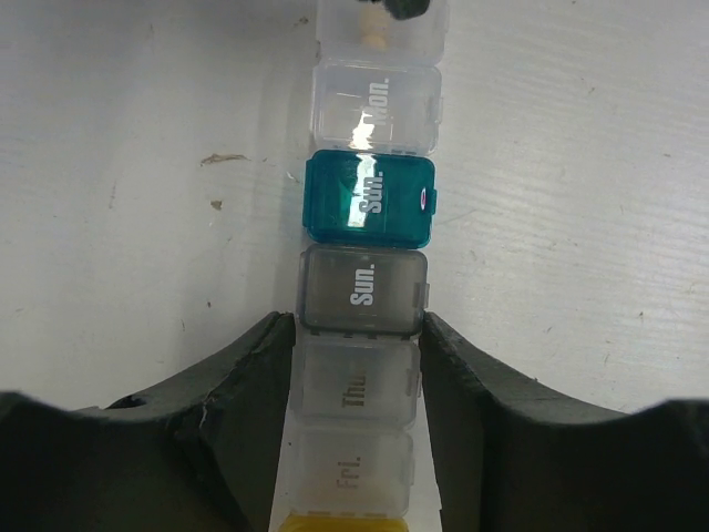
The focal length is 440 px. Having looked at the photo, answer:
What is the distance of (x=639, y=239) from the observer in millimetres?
161

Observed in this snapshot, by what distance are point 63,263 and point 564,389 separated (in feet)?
0.613

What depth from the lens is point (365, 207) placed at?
0.430ft

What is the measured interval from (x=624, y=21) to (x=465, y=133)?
0.073 metres

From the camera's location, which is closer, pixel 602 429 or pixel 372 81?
pixel 602 429

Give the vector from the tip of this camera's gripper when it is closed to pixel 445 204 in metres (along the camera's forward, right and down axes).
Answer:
(0.007, 0.033, -0.042)

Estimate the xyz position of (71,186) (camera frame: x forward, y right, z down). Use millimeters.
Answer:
(150, -99, -29)

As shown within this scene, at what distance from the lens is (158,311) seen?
15.3 cm

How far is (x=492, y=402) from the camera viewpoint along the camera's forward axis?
0.074m

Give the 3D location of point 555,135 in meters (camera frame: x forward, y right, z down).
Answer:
(0.158, 0.074, -0.049)

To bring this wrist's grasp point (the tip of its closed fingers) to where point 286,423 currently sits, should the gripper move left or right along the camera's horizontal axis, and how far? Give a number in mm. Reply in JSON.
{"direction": "left", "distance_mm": 24}

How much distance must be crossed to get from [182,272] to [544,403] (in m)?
0.125

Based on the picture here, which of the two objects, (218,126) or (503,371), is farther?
(218,126)

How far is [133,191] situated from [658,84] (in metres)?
0.195

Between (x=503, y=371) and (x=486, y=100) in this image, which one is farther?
(x=486, y=100)

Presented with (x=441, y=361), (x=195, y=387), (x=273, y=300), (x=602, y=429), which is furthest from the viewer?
(x=273, y=300)

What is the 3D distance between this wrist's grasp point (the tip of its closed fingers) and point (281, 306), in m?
0.027

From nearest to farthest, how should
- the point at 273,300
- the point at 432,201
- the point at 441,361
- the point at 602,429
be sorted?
the point at 602,429 → the point at 441,361 → the point at 432,201 → the point at 273,300

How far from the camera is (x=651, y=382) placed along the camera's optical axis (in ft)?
0.534

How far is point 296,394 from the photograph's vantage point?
0.448 feet

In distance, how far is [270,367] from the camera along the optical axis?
11.1 cm

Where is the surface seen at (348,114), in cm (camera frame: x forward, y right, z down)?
(13.4, -0.2, -4.8)

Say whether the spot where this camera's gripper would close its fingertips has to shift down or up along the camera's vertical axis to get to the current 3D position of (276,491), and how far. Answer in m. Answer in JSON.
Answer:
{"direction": "down", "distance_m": 0.060}

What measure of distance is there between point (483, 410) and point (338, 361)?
67 mm

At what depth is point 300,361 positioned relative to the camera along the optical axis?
13.6cm

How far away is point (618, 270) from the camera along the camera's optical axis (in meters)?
0.161

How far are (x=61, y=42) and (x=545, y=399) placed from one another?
0.184m
